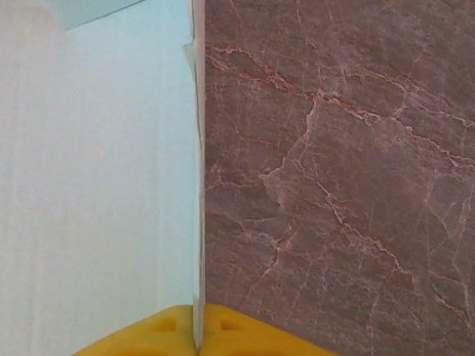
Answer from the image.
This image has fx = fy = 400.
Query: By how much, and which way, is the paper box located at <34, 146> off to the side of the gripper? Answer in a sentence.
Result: The lateral move that lines the hand up with the paper box located at <34, 146> is 53 mm to the left.
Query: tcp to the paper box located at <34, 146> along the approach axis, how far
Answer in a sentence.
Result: Along the gripper's pointing direction, the paper box located at <34, 146> lies ahead of the fingertips by 50 mm.
